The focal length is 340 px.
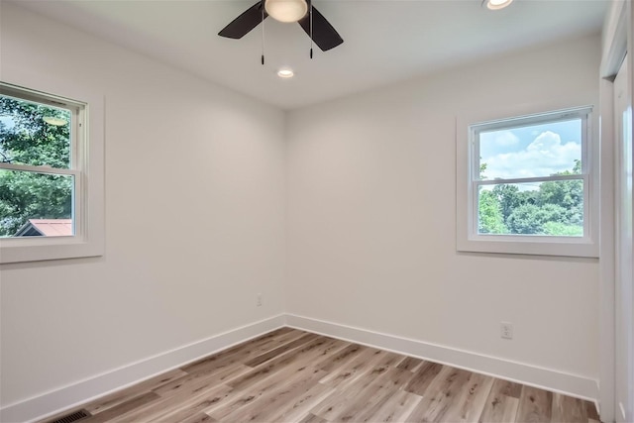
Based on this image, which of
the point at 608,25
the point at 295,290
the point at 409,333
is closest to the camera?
the point at 608,25

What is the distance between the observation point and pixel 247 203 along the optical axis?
3.56 m

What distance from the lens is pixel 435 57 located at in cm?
271

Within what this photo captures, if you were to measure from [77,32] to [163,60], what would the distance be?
23.5 inches

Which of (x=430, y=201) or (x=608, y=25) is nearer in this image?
(x=608, y=25)

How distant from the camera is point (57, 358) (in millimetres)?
2203

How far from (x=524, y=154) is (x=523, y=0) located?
3.71 ft

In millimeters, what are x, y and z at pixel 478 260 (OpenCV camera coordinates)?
(1319, 395, 2775)

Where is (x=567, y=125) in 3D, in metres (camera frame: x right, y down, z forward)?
(1.86, -0.64, 2.54)

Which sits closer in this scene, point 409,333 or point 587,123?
point 587,123

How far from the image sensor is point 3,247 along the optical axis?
2000 millimetres

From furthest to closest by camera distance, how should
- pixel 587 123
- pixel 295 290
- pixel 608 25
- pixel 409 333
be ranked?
pixel 295 290
pixel 409 333
pixel 587 123
pixel 608 25

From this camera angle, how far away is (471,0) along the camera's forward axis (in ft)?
6.58

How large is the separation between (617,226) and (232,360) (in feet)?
9.74

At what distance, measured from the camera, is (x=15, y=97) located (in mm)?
2135

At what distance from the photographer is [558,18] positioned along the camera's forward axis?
2178 millimetres

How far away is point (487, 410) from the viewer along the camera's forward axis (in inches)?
87.0

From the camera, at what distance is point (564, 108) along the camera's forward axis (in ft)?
8.03

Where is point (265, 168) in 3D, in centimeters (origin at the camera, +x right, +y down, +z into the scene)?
(-57, -47, 379)

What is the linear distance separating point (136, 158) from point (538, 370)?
11.2ft

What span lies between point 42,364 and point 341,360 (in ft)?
7.05

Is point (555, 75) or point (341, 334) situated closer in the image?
point (555, 75)

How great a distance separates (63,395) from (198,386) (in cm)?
83
